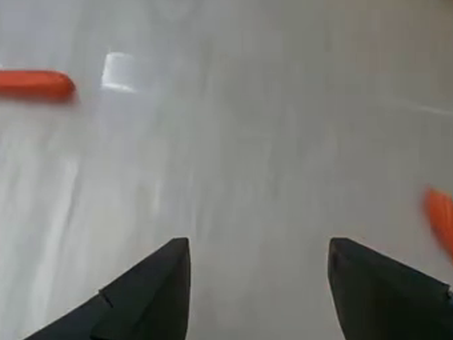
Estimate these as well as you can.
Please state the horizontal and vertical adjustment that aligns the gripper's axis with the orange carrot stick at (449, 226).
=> right: 10.6 centimeters, down: 3.7 centimeters
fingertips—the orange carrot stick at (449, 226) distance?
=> about 15.2 centimeters
